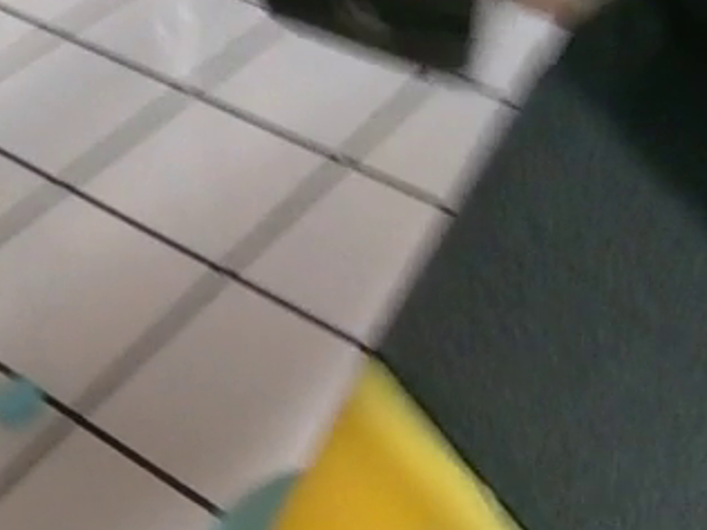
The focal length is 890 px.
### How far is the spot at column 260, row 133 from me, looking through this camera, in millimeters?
~474 millimeters

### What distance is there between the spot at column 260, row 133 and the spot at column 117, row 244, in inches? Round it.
~4 inches

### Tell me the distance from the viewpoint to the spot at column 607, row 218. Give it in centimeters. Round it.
~9 centimeters

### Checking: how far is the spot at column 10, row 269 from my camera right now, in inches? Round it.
~15 inches

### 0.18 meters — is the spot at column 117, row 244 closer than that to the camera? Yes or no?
no

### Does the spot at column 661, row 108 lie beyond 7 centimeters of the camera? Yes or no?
yes

